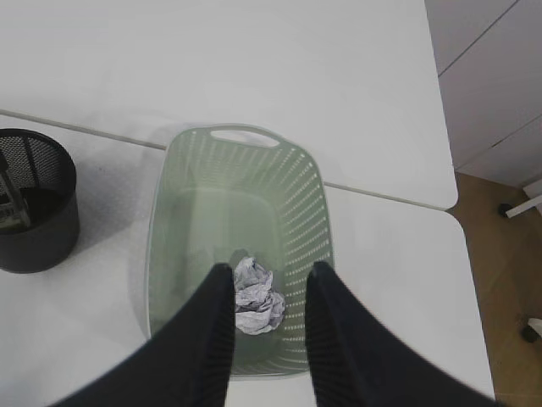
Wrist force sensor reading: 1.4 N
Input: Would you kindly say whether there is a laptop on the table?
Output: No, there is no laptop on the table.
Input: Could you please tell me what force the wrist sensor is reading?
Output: The wrist sensor is reading a force of 1.4 N.
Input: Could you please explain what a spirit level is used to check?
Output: A spirit level is used to check whether a surface is perfectly horizontal or vertical.
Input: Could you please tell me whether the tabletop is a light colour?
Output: Yes, it is light.
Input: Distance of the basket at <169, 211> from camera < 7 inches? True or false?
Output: False.
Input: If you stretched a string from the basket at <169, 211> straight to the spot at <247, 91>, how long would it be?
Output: 7.8 inches.
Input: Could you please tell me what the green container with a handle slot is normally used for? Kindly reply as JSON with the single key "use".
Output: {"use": "holding and carrying items"}
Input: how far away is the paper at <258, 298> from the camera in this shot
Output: 14.2 inches.
